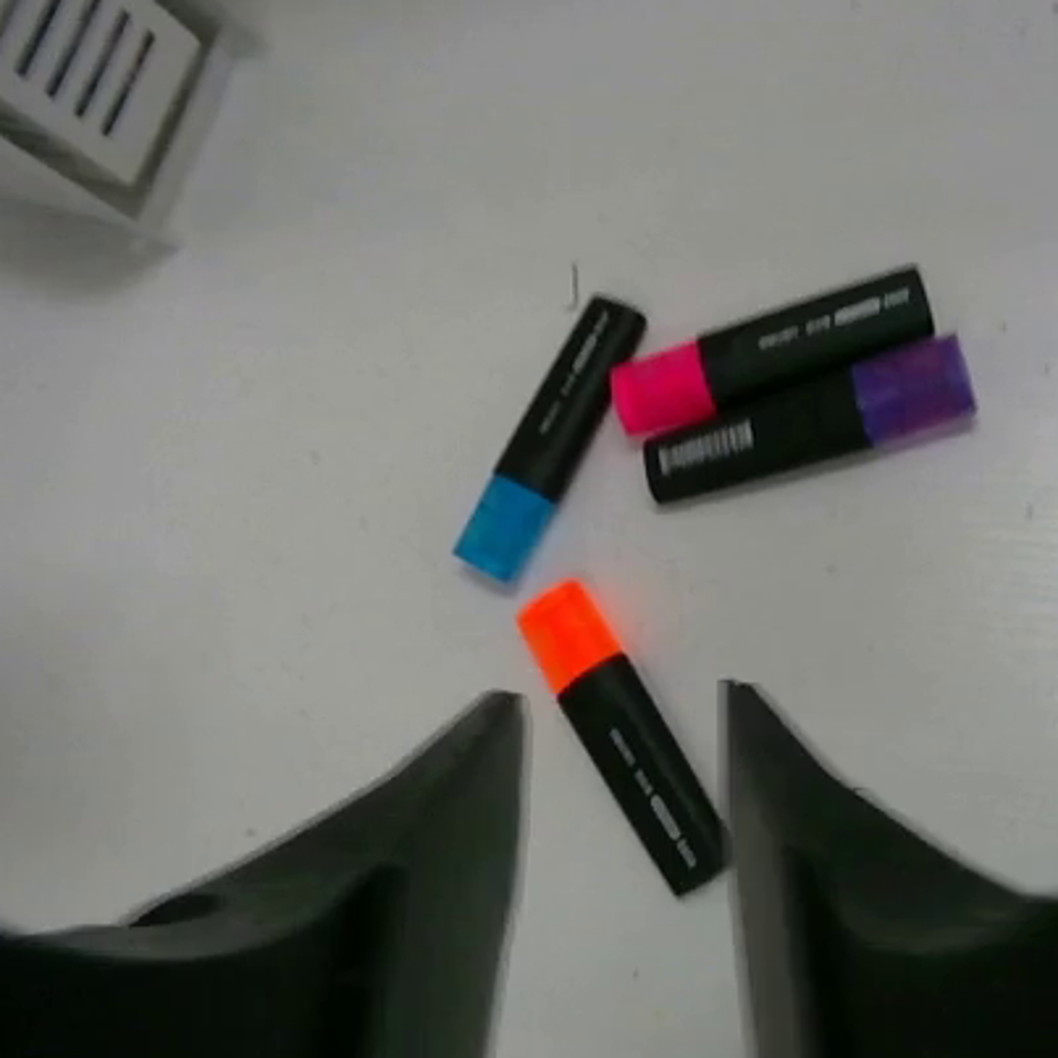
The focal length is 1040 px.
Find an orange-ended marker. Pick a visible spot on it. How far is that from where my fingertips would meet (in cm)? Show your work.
Where the fingertips would meet: pixel (622, 709), depth: about 14.9 cm
Orange-ended marker: pixel (592, 678), depth: about 32.5 cm
Forward = object depth - fingertip depth = 32.5 - 14.9 = 17.6 cm
Right of the fingertips: about -1.6 cm
Down from the fingertips: about 1.3 cm
Total distance = sqrt(forward^2 + right^2 + down^2) = sqrt(17.6^2 + (-1.6)^2 + 1.3^2) = 17.7 cm
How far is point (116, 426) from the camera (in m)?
0.468
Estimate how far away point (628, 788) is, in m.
0.315
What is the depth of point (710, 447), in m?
0.330
